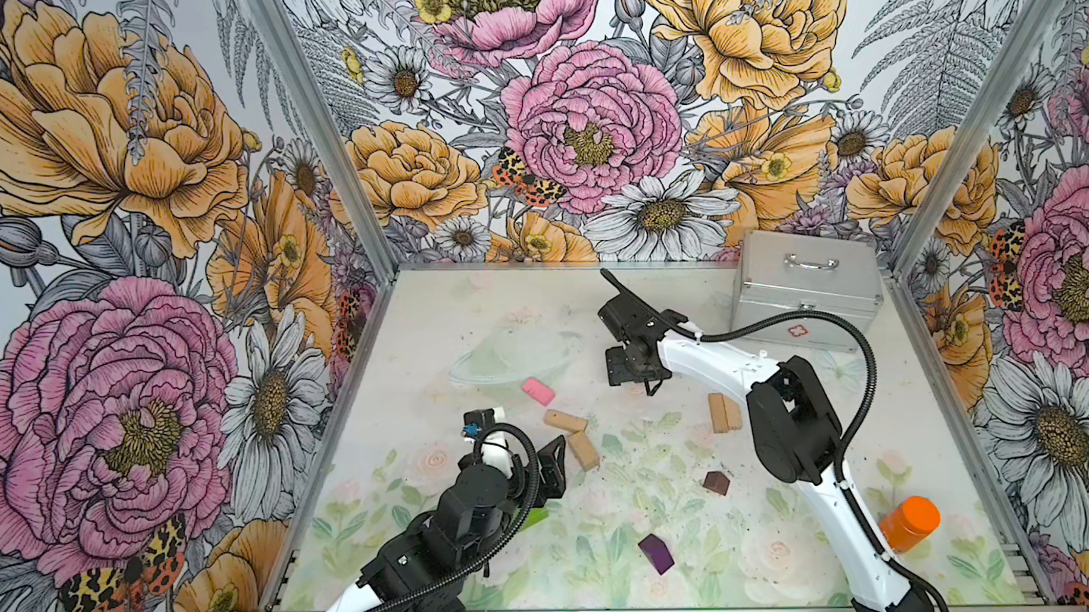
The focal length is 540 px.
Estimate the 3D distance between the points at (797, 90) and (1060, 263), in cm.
50.2
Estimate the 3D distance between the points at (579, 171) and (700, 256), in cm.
36.6
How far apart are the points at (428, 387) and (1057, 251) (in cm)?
109.2
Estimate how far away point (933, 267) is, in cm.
116.0
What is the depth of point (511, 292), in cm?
122.2
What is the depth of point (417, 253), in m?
1.256
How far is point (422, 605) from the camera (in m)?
0.547
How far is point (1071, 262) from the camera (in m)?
0.810
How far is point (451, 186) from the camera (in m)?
1.114
